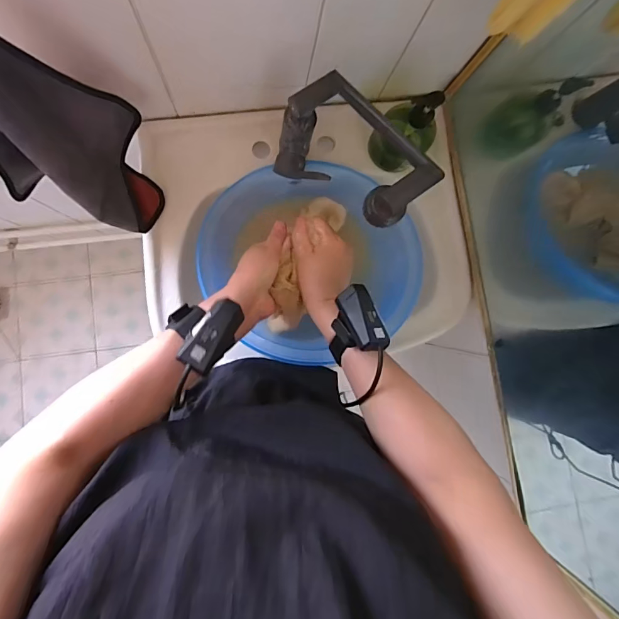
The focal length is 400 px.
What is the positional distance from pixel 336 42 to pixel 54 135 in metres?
0.36

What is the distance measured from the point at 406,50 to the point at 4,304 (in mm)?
1425

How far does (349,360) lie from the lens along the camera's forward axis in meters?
0.44

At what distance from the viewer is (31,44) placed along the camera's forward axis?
39.0cm

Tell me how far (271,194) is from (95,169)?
0.27 metres

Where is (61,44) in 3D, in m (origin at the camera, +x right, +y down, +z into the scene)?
(-0.289, -0.308, 0.419)

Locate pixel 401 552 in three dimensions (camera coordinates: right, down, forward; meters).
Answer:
(0.050, 0.131, 0.237)

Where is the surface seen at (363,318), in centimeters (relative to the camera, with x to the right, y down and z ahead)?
(5.4, 0.7, 41.4)

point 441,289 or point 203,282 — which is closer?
point 203,282

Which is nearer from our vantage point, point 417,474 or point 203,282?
point 417,474

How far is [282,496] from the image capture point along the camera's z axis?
0.873ft

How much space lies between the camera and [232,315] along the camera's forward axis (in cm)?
37.0

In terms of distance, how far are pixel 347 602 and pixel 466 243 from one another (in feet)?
1.87

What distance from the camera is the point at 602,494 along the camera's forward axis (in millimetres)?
1677

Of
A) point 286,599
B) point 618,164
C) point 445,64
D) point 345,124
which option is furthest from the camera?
point 618,164

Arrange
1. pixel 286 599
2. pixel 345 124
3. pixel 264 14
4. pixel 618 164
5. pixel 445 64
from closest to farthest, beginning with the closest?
pixel 286 599
pixel 264 14
pixel 445 64
pixel 345 124
pixel 618 164

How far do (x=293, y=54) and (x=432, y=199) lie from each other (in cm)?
31.4

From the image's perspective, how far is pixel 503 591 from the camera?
271 millimetres

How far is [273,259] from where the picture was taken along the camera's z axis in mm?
466

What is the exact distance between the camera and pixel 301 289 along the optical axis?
0.48 m

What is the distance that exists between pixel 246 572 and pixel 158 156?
1.918 ft

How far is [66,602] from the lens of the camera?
18.1 cm

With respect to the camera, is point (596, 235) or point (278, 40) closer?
point (278, 40)
